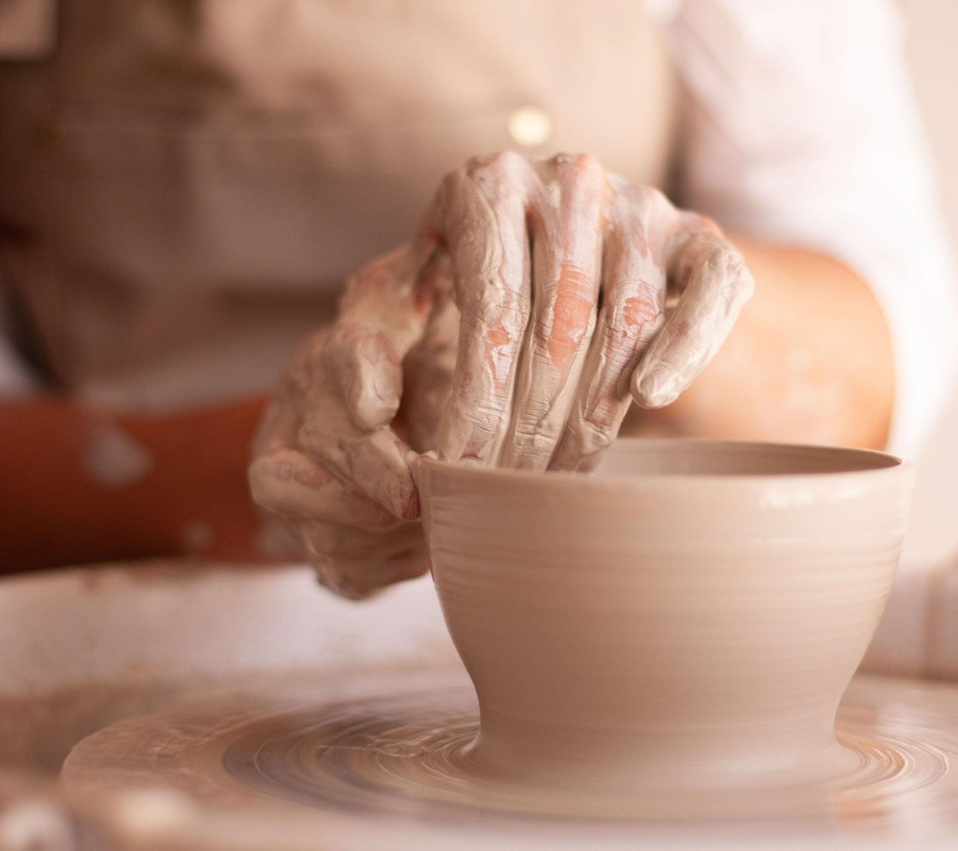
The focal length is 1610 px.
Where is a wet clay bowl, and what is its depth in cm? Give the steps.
Location: (664, 608)
Edges: (449, 631), (890, 581)
Span in pixels = √((890 − 449)² + (631 − 581)²) = 444 px
True span ≈ 11.2 cm
Depth = focal length × true span ÷ span in pixels = 1610 × 11.2 ÷ 444 = 40.6 cm
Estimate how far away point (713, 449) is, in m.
0.491
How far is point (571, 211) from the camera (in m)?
0.452
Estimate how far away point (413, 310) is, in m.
0.499
